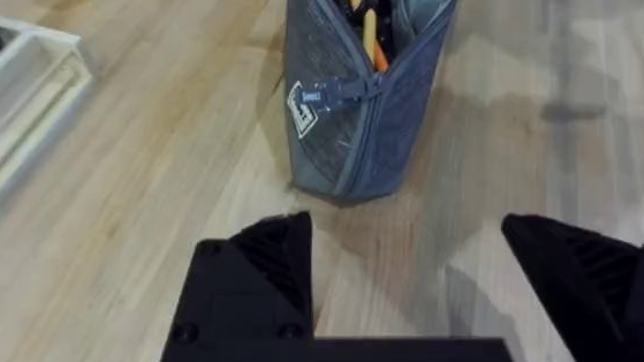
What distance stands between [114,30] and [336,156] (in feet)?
0.84

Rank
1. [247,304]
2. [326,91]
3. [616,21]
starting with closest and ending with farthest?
[247,304] < [326,91] < [616,21]

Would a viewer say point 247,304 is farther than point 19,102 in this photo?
No

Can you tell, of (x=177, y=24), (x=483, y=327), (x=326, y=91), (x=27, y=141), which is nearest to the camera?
(x=326, y=91)

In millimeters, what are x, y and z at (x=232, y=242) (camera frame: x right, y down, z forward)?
(-35, 24, 163)

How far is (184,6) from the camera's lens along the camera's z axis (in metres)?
0.41

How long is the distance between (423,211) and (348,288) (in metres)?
0.08

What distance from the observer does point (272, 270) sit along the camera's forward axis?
0.502ft

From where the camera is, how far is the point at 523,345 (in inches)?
10.00

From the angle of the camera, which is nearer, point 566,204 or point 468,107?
point 566,204

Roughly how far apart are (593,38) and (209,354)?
0.47m

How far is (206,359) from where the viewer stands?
0.12 metres

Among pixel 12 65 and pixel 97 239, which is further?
pixel 12 65

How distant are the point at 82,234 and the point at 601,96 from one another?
1.425ft

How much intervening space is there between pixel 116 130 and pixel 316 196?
161 mm

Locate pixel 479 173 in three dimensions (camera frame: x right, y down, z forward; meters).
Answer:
(0.120, -0.006, 0.323)

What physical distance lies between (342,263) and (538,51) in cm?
29.5

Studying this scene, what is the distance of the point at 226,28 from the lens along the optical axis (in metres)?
0.39

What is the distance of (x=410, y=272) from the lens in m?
0.27

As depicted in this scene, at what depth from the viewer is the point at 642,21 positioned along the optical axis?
44.6 cm

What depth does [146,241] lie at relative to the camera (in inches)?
10.63

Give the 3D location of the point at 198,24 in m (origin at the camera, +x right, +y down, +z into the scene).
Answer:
(-0.115, -0.145, 0.391)

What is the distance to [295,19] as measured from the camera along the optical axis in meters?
0.29
